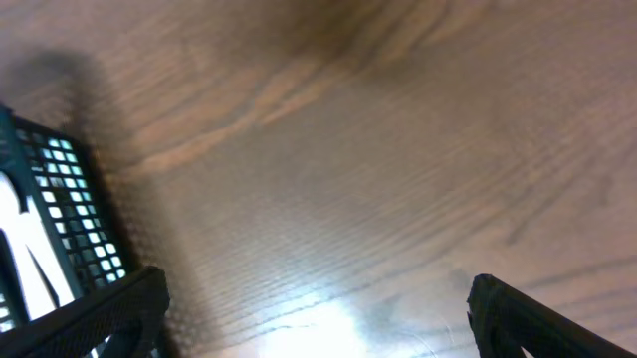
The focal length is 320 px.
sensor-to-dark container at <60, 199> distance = 24.1 cm
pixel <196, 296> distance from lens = 29.3 cm
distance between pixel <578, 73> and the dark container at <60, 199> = 41.6 cm
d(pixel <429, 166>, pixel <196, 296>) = 23.7 cm
